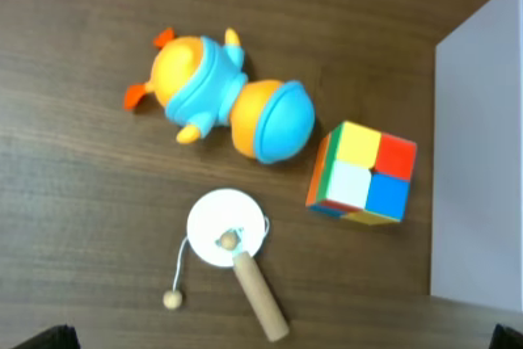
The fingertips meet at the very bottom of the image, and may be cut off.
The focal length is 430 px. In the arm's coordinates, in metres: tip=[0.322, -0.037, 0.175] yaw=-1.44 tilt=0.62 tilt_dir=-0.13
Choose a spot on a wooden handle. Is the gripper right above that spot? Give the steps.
Wooden handle: pixel (248, 273)
Where the gripper would land: (231, 287)
Error right in the picture ≈ 0.010 m
Error up in the picture ≈ 0.010 m
Picture right, in the arm's axes = (cos(yaw), sin(yaw)) = (cos(-1.44), sin(-1.44)) = (0.130, -0.991)
Picture up, in the arm's axes = (-sin(yaw), cos(yaw)) = (0.991, 0.130)
Move = error right × picture right + error up × picture up = 0.010 × (0.130, -0.991) + 0.010 × (0.991, 0.130) = (0.011, -0.009) m
Target = tip + move = (0.322, -0.037) + (0.011, -0.009) = (0.333, -0.046) m
Distance to move = √(0.011² + (-0.009)²) = 0.014 m
Lined up (within 0.02 m)? 0.014 < 0.02, so yes
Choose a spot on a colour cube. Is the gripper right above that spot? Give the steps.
Colour cube: pixel (358, 190)
Where the gripper would land: (231, 287)
Error right in the picture ≈ 0.071 m
Error up in the picture ≈ 0.059 m
Picture right, in the arm's axes = (cos(yaw), sin(yaw)) = (cos(-1.44), sin(-1.44)) = (0.130, -0.991)
Picture up, in the arm's axes = (-sin(yaw), cos(yaw)) = (0.991, 0.130)
Move = error right × picture right + error up × picture up = 0.071 × (0.130, -0.991) + 0.059 × (0.991, 0.130) = (0.068, -0.063) m
Target = tip + move = (0.322, -0.037) + (0.068, -0.063) = (0.390, -0.100) m
Distance to move = √(0.068² + (-0.063)²) = 0.093 m
Lined up (within 0.02 m)? 0.093 ≥ 0.02, so no
